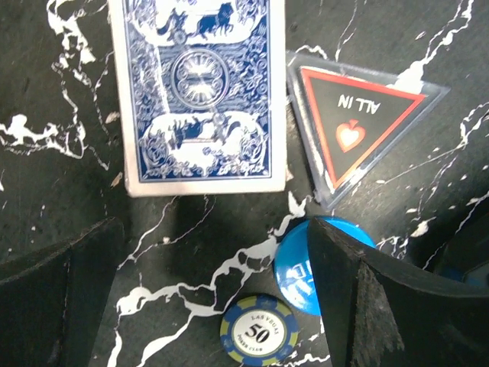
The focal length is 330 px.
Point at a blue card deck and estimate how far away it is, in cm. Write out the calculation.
Position in the image: (201, 47)
Edges: (120, 98), (285, 93)
Apparent span = √((285 - 120)² + (98 - 93)²) = 165 px
Actual span ≈ 6.5 cm
Depth = focal length · actual span / apparent span = 330 · 6.5 / 165 = 13.0 cm
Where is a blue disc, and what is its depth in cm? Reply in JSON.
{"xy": [293, 271], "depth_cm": 15.8}
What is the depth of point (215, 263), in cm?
16.4
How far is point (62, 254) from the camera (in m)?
0.098
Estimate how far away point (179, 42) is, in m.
0.126
